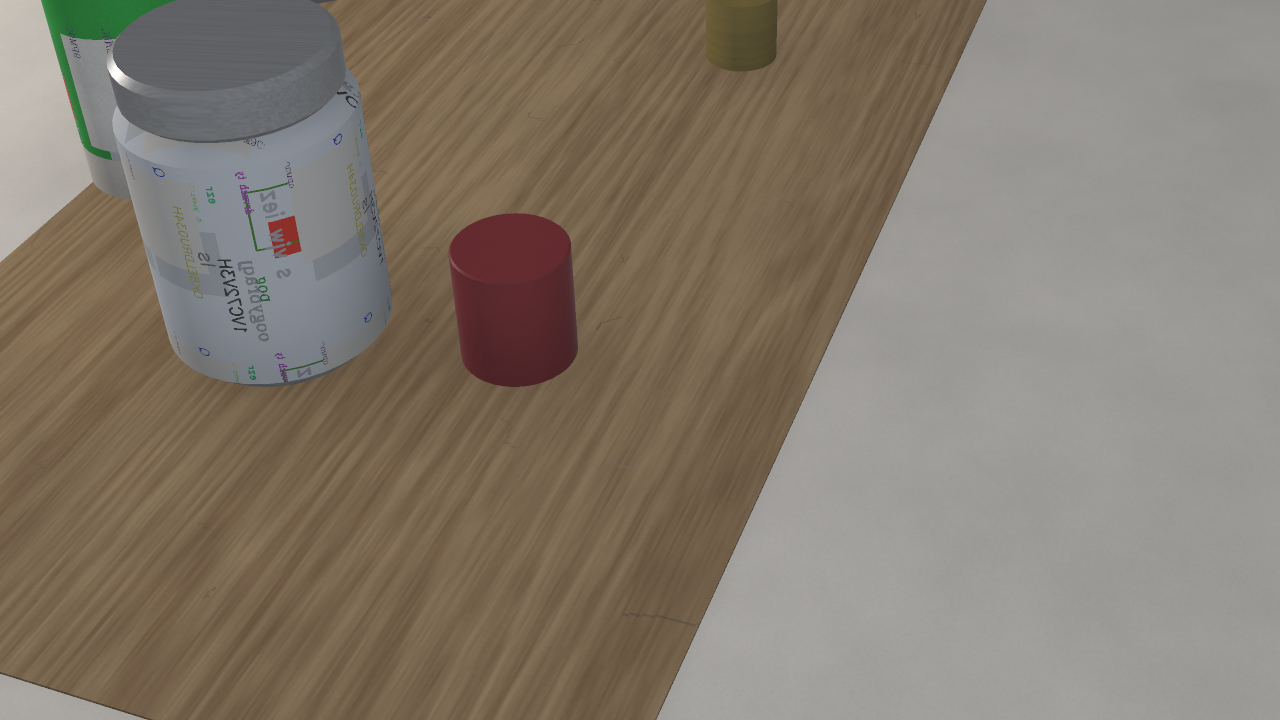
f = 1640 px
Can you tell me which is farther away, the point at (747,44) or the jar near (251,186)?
The point at (747,44).
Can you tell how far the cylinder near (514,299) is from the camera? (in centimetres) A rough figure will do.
44cm.
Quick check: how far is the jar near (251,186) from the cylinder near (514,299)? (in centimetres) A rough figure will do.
8cm.
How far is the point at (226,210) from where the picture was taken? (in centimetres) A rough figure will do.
42cm.
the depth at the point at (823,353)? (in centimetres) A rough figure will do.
47cm.
